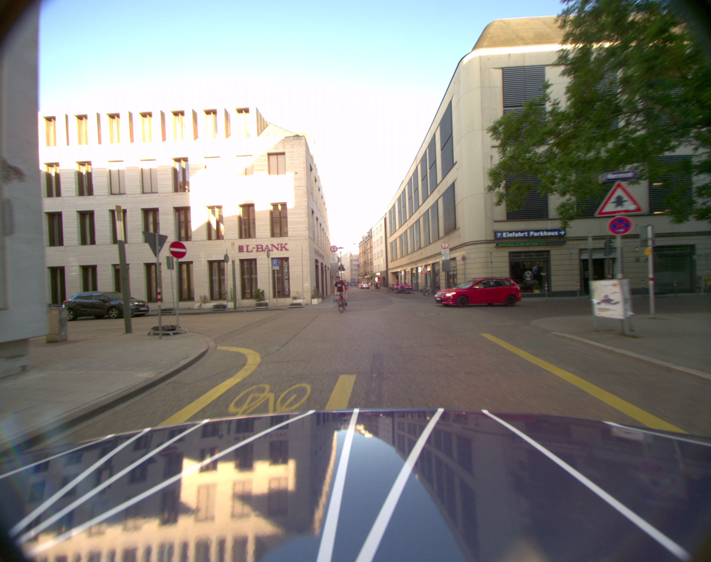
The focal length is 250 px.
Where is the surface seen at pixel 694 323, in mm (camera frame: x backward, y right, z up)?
(-6205, 8398, -977)

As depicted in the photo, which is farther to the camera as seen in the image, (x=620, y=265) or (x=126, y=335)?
(x=620, y=265)

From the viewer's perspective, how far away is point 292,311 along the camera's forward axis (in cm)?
1518

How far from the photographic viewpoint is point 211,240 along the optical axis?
62.5ft

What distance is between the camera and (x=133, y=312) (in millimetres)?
14552

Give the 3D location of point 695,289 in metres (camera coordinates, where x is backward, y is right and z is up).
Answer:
(-16.40, 22.22, -0.41)

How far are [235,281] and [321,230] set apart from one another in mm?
11877

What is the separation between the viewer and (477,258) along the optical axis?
59.7ft

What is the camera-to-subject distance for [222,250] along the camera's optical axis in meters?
18.4

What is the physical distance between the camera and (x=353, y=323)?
954 cm

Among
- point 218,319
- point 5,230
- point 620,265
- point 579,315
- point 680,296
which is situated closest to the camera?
point 5,230

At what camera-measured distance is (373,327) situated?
309 inches

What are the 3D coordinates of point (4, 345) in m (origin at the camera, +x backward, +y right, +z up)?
(-4.08, -5.77, -1.01)

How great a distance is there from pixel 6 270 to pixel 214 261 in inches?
599

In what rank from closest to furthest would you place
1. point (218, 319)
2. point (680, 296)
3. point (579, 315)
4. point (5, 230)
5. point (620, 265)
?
1. point (5, 230)
2. point (579, 315)
3. point (218, 319)
4. point (680, 296)
5. point (620, 265)

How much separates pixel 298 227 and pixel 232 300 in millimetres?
7199

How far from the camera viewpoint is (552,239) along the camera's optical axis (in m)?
17.6

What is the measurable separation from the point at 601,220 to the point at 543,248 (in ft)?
14.2

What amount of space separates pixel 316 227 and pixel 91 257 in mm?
16756

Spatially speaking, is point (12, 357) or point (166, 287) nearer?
point (12, 357)

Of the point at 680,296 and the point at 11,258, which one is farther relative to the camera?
the point at 680,296

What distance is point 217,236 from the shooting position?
61.5 ft

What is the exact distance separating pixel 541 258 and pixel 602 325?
46.5 ft
